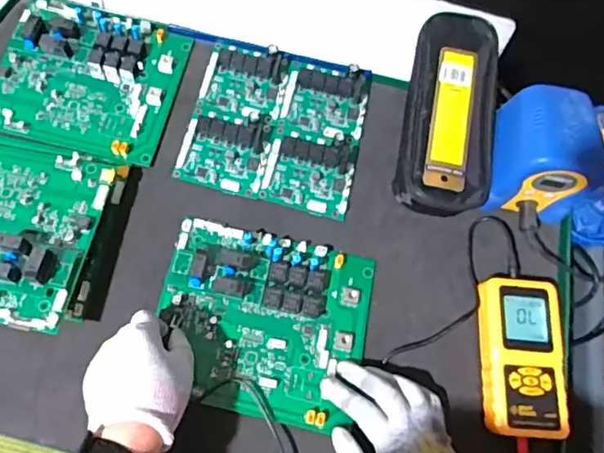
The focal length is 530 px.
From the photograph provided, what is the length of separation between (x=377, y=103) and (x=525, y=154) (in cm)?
17.2

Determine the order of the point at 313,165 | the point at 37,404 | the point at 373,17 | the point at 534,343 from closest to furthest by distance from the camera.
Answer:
the point at 37,404 → the point at 534,343 → the point at 313,165 → the point at 373,17

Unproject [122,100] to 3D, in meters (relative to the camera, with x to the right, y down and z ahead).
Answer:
(-0.200, -0.141, 0.575)

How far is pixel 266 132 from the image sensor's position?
58.6cm

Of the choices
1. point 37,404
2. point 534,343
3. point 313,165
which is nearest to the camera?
point 37,404

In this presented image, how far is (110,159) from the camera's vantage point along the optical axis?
553mm

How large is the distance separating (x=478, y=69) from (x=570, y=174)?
16.0 centimetres

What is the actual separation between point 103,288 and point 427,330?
31.8 centimetres

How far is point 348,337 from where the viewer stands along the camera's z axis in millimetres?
524

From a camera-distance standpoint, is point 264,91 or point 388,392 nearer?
point 388,392

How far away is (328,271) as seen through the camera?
21.66 inches

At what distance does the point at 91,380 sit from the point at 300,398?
0.621 feet

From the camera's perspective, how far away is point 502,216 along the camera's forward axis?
1.927 feet

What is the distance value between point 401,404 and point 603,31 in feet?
2.75

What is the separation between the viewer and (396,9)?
0.87 m

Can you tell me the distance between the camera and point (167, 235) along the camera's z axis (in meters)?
0.54

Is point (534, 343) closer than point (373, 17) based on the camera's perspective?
Yes

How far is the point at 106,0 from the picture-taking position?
0.93 meters

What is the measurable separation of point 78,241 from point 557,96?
1.570 feet

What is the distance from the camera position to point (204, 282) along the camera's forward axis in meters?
0.52

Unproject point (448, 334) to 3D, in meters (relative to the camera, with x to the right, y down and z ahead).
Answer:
(0.142, 0.105, 0.544)

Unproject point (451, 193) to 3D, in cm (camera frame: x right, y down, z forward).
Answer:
(14.9, -3.4, 55.5)

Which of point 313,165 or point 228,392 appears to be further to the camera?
point 313,165
